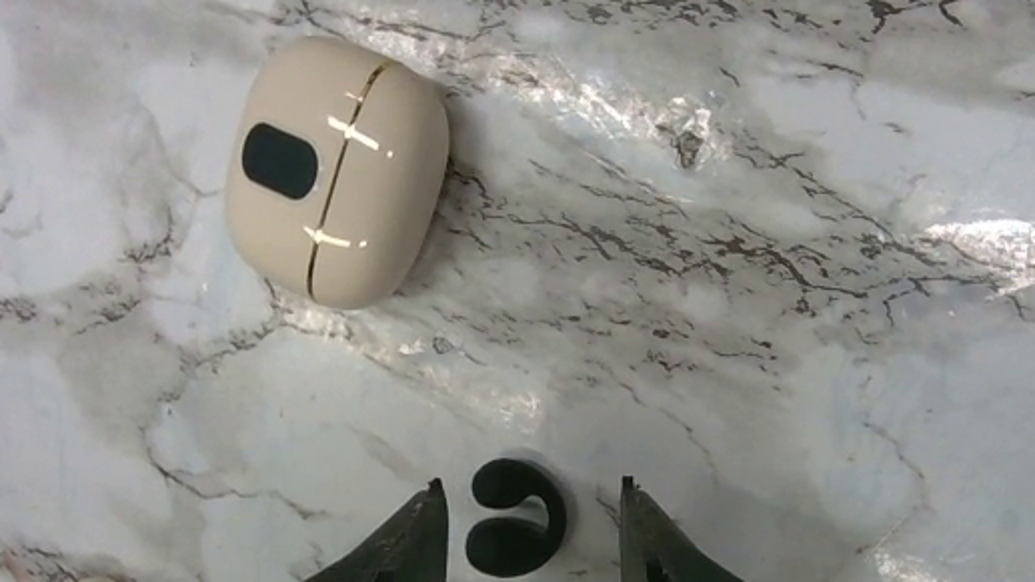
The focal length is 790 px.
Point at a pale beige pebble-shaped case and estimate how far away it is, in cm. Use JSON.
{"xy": [339, 163], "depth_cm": 15.6}
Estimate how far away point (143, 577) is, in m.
0.223
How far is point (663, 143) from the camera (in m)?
0.162
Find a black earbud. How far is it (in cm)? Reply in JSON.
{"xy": [503, 547], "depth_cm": 18.5}
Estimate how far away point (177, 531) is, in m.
0.217
